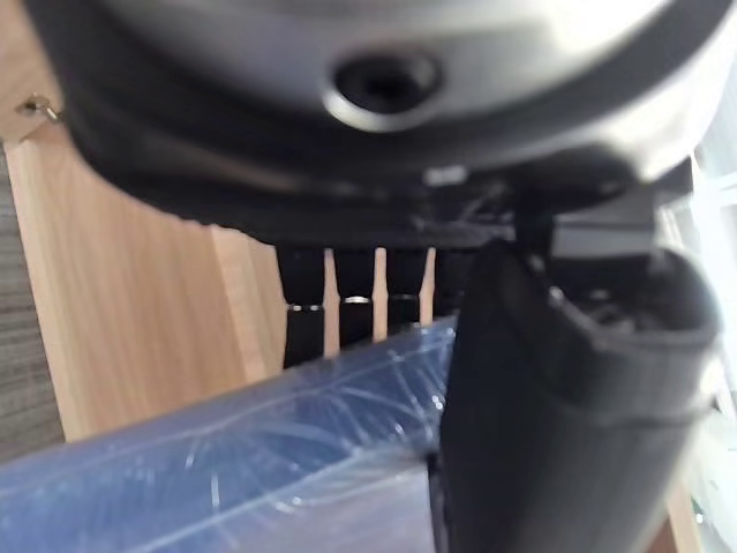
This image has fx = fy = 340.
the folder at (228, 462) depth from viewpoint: 8 cm
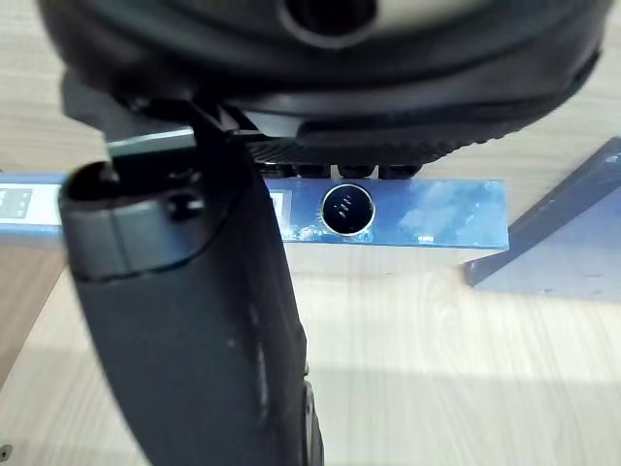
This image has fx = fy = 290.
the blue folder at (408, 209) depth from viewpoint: 13 cm
